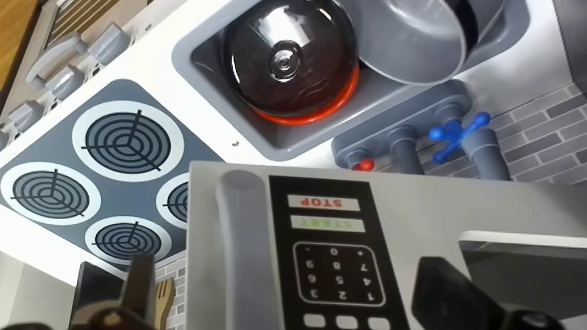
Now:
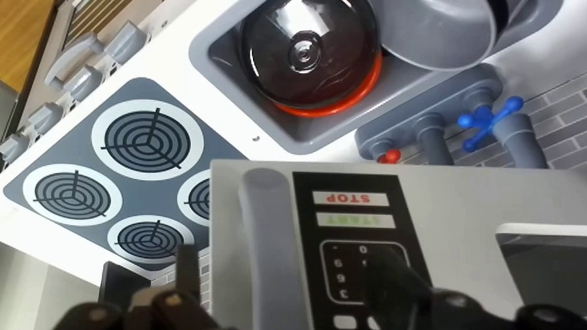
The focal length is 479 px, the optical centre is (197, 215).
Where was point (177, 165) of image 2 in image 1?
[157, 167]
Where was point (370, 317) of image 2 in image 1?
[339, 316]
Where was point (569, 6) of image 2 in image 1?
[535, 29]
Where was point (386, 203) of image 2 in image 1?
[357, 208]
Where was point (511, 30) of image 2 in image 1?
[480, 48]
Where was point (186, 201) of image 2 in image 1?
[165, 204]
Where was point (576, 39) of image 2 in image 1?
[541, 60]
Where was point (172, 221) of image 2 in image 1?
[150, 223]
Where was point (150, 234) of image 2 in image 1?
[128, 235]
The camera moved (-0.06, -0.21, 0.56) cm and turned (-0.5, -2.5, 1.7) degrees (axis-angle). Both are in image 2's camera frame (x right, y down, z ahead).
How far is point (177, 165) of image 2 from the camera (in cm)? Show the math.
In image 1: (157, 167)
Lens distortion: small
Without the rotation = (157, 167) rotated by (0.5, 2.5, -1.7) degrees = (176, 164)
Parallax in x = 176 − 177 = -1 px, too small to triangulate
Depth ≈ 53.6 cm
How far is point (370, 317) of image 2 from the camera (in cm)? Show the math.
In image 1: (339, 316)
Lens distortion: small
Without the rotation = (339, 316) rotated by (0.5, 2.5, -1.7) degrees = (365, 308)
Parallax in y = 308 − 317 = -9 px, too small to triangulate
Depth ≈ 15.4 cm
